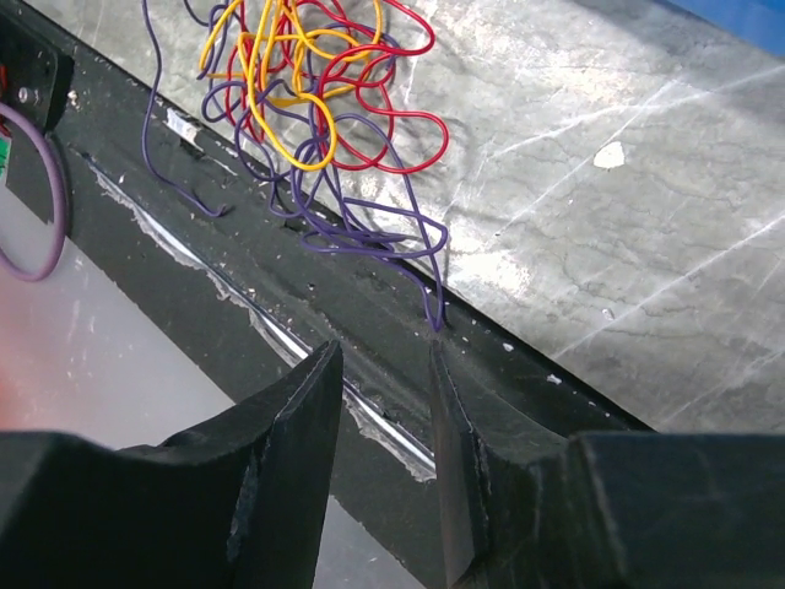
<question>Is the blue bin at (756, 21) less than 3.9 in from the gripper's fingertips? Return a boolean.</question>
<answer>False</answer>
